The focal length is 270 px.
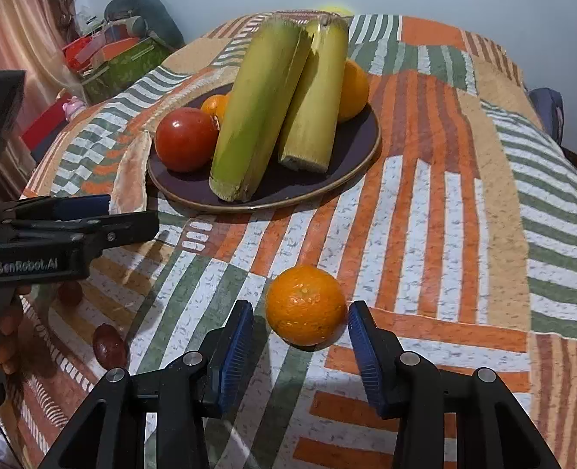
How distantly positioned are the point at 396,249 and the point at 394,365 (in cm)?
8.6

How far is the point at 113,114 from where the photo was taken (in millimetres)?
293

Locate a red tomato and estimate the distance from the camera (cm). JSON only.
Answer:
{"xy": [184, 139], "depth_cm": 16.5}

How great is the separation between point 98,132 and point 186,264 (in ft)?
0.962

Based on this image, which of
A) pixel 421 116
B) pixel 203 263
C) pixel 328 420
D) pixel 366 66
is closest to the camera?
pixel 328 420

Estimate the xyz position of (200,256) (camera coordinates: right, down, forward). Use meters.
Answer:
(-0.053, 0.013, 0.154)

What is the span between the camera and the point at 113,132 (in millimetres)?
266

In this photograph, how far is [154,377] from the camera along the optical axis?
0.221 feet

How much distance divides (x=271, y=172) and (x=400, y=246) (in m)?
0.095

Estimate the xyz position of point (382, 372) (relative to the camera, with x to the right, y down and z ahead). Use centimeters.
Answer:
(2.9, 4.3, 7.1)

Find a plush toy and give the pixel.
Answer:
[73, 107]

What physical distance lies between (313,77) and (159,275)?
15.2 centimetres

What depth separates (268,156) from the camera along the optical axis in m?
0.151

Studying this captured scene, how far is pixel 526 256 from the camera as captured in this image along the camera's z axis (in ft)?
0.400

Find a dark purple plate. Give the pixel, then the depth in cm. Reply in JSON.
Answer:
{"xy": [350, 161], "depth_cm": 16.9}

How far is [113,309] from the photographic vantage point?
0.140 meters

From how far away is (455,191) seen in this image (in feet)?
0.516

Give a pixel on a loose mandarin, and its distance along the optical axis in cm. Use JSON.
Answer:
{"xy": [305, 304], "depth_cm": 10.9}

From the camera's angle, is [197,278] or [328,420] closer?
[328,420]

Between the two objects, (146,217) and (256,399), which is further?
(146,217)

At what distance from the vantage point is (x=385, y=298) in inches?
5.23
